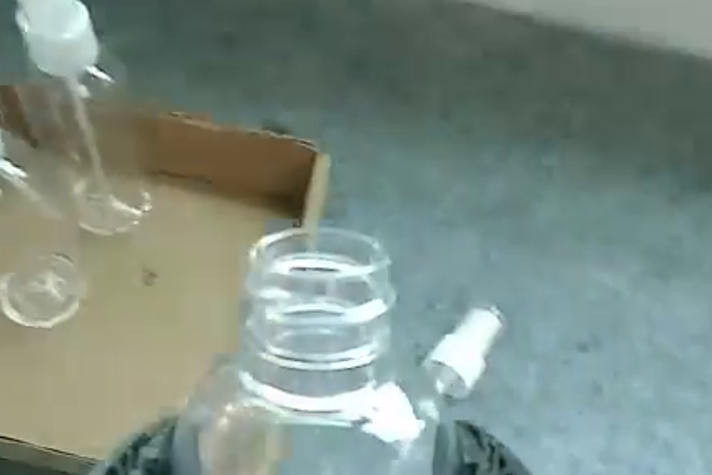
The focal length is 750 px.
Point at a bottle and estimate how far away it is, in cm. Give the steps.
Location: (69, 111)
Edges: (23, 96), (120, 70)
Size in the image = √((120 − 23)² + (96 − 70)²) = 100 px
Physical size ≈ 3.8 cm
Depth = focal length × physical size / size in the image = 750 × 3.8 / 100 = 28.5 cm
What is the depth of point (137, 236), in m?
0.35
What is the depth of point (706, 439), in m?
0.34
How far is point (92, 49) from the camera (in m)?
0.27
